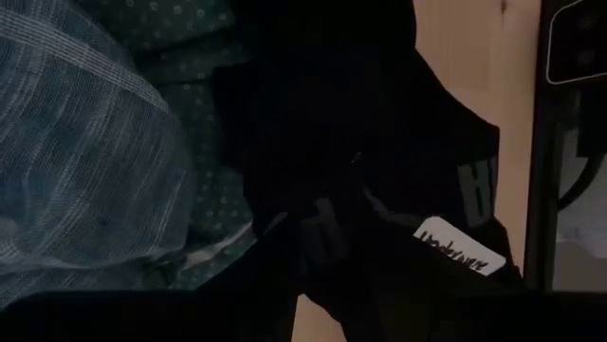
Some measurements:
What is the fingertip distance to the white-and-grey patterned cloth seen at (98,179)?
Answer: 3.2 in
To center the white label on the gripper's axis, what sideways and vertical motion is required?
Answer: 1.5 in to the right, 0.1 in down
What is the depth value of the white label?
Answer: 4.4 in
